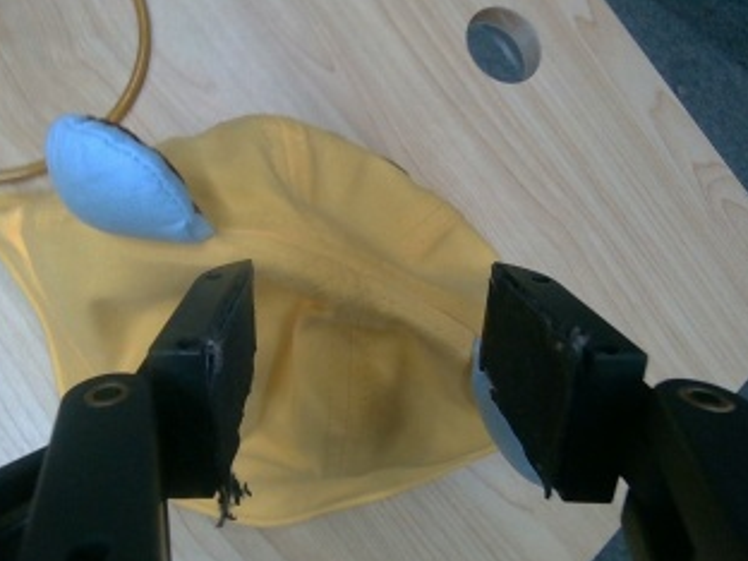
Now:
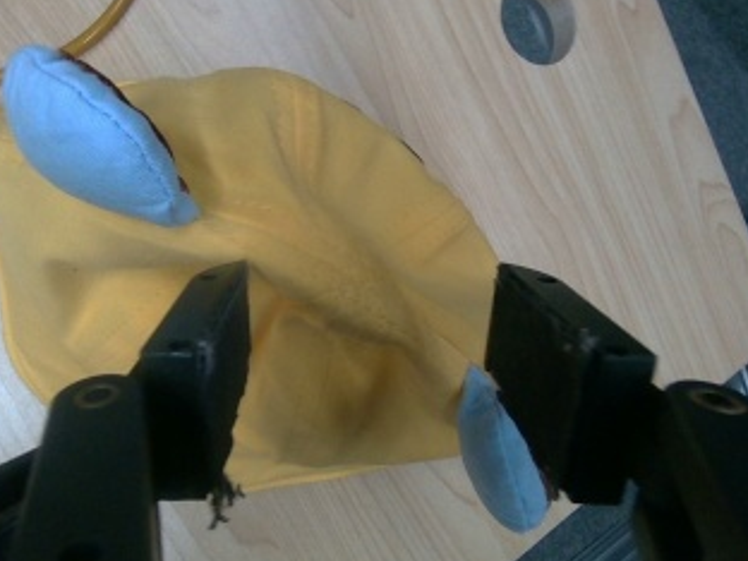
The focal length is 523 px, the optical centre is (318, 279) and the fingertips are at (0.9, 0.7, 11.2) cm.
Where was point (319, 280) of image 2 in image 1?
[322, 271]
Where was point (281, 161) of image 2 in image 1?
[278, 182]
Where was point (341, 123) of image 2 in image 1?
[328, 147]
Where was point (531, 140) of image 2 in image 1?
[518, 150]
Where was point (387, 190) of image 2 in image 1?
[379, 200]
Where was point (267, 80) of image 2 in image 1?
[257, 122]
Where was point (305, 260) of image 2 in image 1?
[307, 256]
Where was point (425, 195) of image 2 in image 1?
[414, 200]
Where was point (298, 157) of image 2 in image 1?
[292, 177]
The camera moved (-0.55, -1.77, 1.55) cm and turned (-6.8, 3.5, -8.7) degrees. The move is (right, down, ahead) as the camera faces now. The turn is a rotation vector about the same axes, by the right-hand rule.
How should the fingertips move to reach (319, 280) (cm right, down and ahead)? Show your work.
Same point in image 1: (322, 271)
Lens distortion: small
With the camera's turn undone = (322, 271) rotated by (6.8, -3.5, 8.7) degrees = (296, 207)
Parallax in y = 207 − 280 = -73 px
Pixels from centre = 207 − 279 = -72 px
Depth = (focal length × move down − pixels from centre × move ahead) ÷ parallax = (523 × (-1.77) − (-72) × 1.55) ÷ (-73) = (-925.71 − (-111.6)) ÷ (-73) = -814.11 ÷ (-73) = 11.2 cm
Right of the camera = (x − centre x) × depth ÷ focal length = (319 − 318) × 11.2 ÷ 523 = 0.0 cm
Down from the camera = (y − centre y) × depth ÷ focal length = (280 − 279) × 11.2 ÷ 523 = 0.0 cm
Offset = (right, down, depth) − fingertips = (0.0, 0.0, 11.2) − (0.9, 0.7, 11.2) = (-0.9, -0.7, 0.0) cm
Between the fingers? yes
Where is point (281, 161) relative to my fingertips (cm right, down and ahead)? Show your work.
Same point in image 1: (278, 182)
Lens distortion: small
With the camera's turn undone = (278, 182) rotated by (6.8, -3.5, 8.7) degrees = (265, 108)
Parallax in y = 108 − 161 = -53 px
Pixels from centre = 108 − 279 = -171 px
Depth = (focal length × move down − pixels from centre × move ahead) ÷ parallax = (523 × (-1.77) − (-171) × 1.55) ÷ (-53) = (-925.71 − (-265.05)) ÷ (-53) = -660.66 ÷ (-53) = 12.5 cm
Right of the camera = (x − centre x) × depth ÷ focal length = (281 − 318) × 12.5 ÷ 523 = -0.9 cm
Down from the camera = (y − centre y) × depth ÷ focal length = (161 − 279) × 12.5 ÷ 523 = -2.8 cm
Offset = (right, down, depth) − fingertips = (-0.9, -2.8, 12.5) − (0.9, 0.7, 11.2) = (-1.8, -3.5, 1.3) cm
Between the fingers? no
